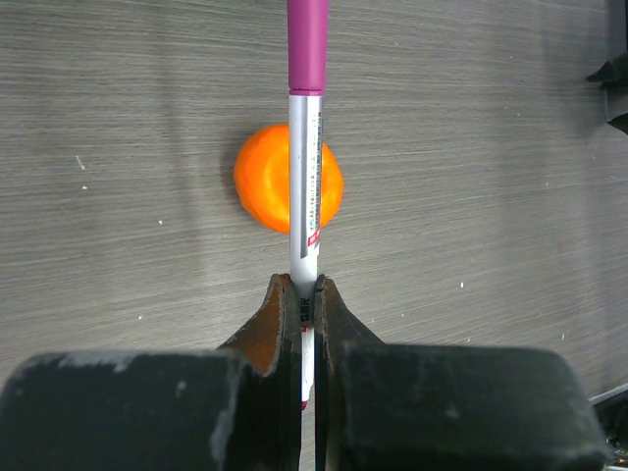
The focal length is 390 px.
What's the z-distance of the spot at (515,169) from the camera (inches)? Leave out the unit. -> 17.1
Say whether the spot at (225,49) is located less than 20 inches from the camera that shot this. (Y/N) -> Y
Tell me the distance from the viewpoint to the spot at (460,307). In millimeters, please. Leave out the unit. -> 410
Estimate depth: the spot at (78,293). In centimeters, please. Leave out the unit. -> 27.0
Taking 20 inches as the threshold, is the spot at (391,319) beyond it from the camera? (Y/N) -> N
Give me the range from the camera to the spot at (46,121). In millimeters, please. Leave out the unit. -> 259
